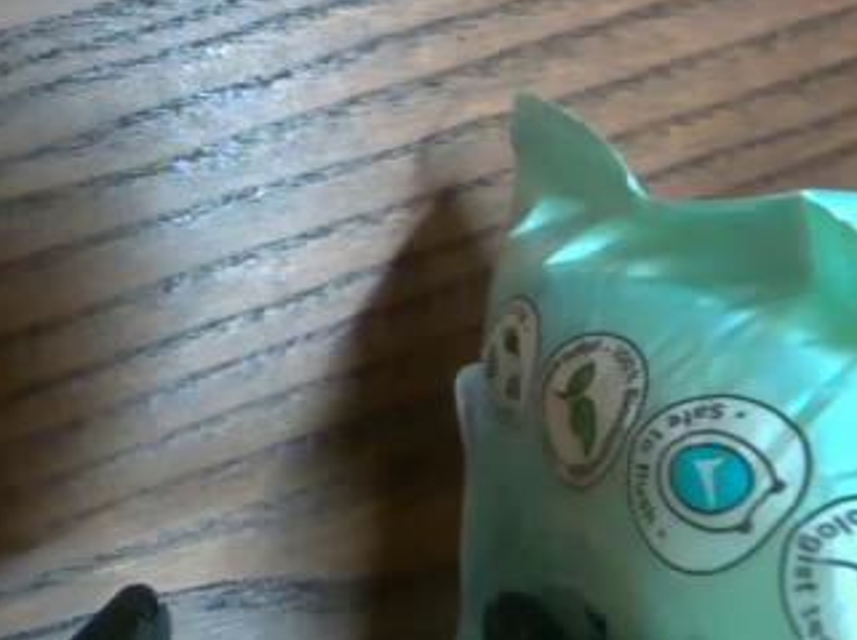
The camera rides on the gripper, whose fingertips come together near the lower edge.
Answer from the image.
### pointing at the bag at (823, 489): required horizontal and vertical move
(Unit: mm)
39 millimeters right, then 31 millimeters up

